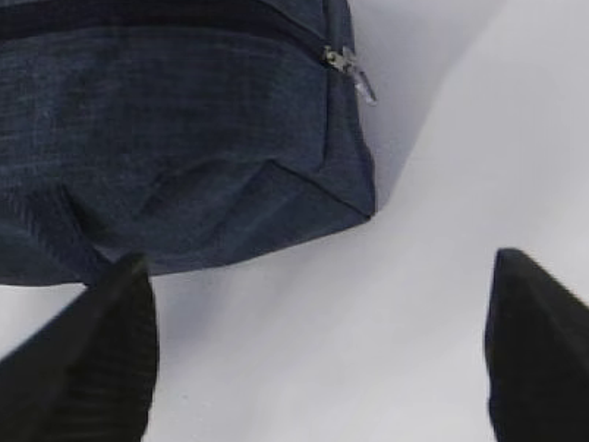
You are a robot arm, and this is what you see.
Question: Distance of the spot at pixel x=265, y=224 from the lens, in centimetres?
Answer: around 30.7 centimetres

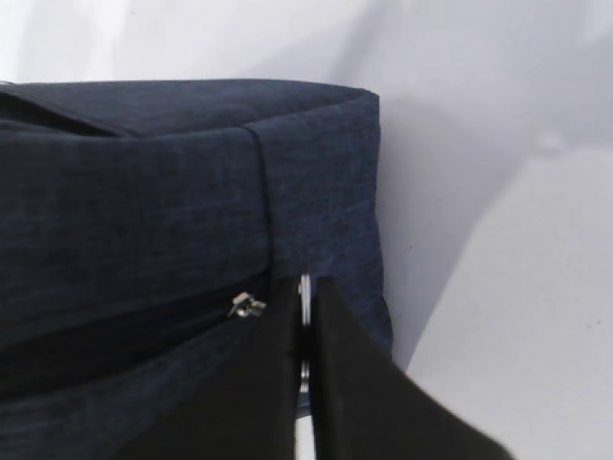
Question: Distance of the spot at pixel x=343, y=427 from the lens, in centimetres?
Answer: around 6.2 centimetres

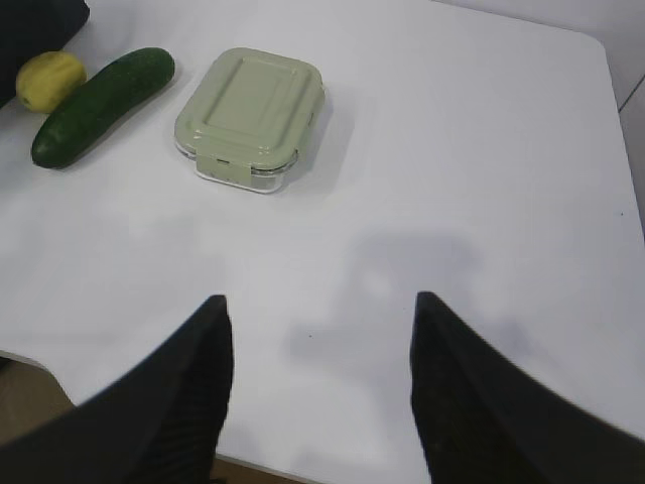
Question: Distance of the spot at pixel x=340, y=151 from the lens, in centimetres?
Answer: around 47.6 centimetres

